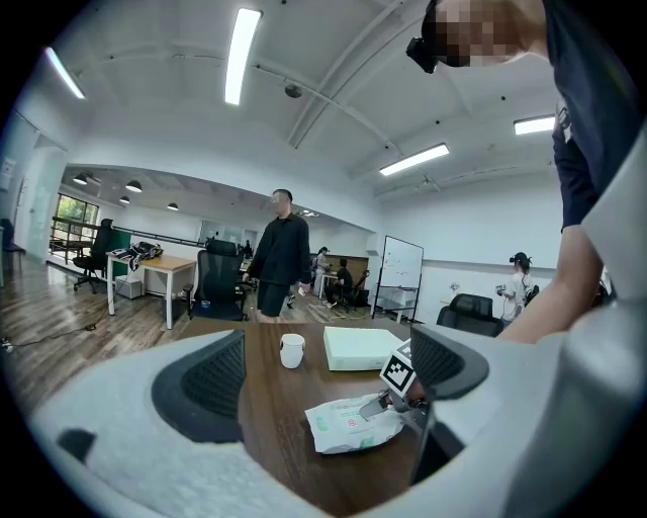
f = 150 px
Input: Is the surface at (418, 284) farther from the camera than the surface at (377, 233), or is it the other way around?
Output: The surface at (377, 233).
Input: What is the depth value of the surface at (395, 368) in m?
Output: Roughly 0.23 metres.
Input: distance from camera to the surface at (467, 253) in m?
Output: Roughly 2.27 metres.
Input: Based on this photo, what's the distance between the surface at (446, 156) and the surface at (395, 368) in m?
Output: Roughly 3.39 metres.
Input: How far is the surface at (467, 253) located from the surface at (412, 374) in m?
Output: Roughly 3.26 metres.
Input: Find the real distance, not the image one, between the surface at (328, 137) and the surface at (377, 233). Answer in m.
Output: Roughly 2.68 metres.
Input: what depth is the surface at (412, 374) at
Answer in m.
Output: Roughly 0.20 metres.
